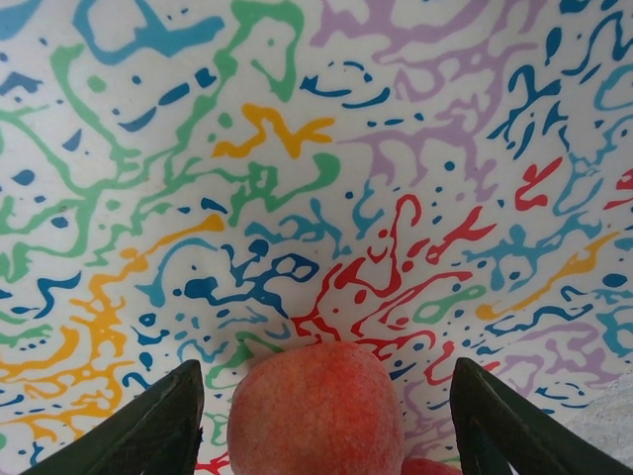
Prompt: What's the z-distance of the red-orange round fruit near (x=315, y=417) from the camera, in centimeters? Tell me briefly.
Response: 8.3cm or so.

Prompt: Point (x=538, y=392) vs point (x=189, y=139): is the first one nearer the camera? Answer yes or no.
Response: No

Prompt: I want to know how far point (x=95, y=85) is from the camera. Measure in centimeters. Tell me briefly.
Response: The camera is 7.1cm from point (x=95, y=85).

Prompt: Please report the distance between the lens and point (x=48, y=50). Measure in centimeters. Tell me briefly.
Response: It's about 6.7cm away.

